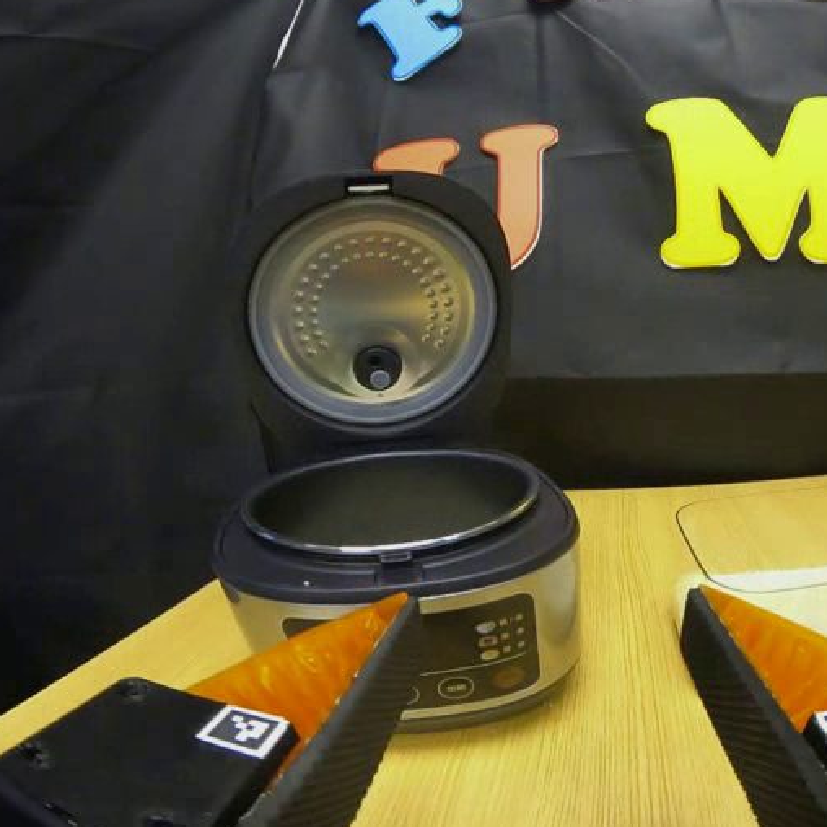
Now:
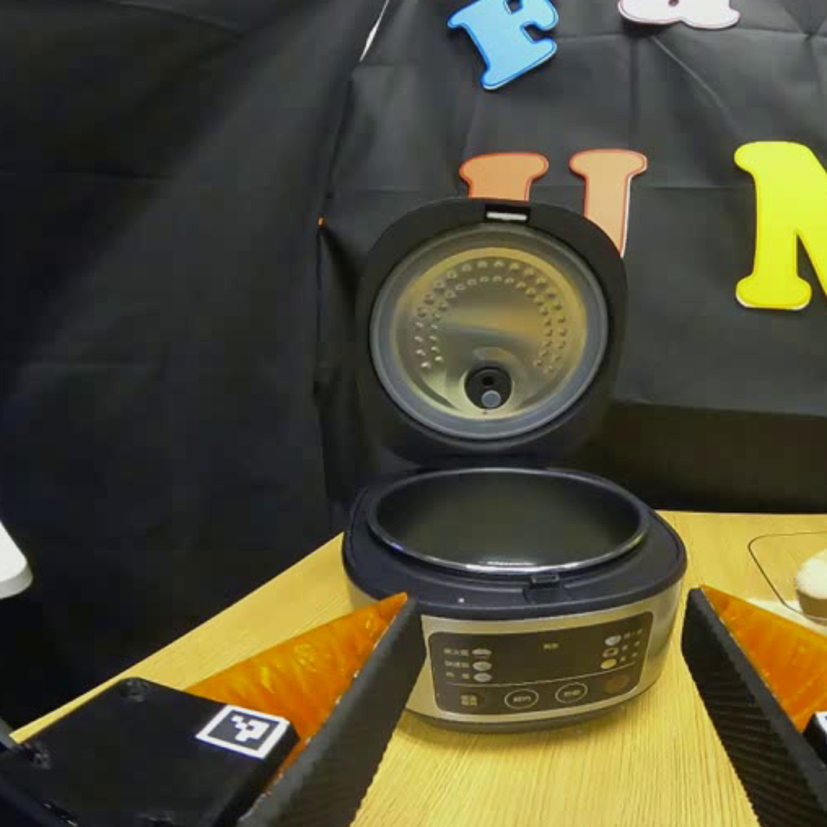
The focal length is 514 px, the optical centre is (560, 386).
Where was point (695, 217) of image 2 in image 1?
[613, 182]
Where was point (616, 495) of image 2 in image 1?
[512, 467]
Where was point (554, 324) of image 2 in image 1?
[437, 295]
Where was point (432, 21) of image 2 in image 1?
[343, 22]
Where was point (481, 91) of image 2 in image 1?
[391, 84]
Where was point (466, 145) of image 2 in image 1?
[378, 139]
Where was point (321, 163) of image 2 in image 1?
[240, 172]
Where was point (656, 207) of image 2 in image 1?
[572, 177]
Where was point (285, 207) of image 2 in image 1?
[207, 219]
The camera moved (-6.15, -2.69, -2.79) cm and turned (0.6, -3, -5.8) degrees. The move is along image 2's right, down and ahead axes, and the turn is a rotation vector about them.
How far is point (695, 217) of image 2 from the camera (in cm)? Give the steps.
In image 1: (613, 182)
Lens distortion: too large to triangulate
Depth by eye: about 71.2 cm
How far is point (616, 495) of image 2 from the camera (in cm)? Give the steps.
In image 1: (512, 467)
Lens distortion: too large to triangulate
Depth by eye: about 37.9 cm
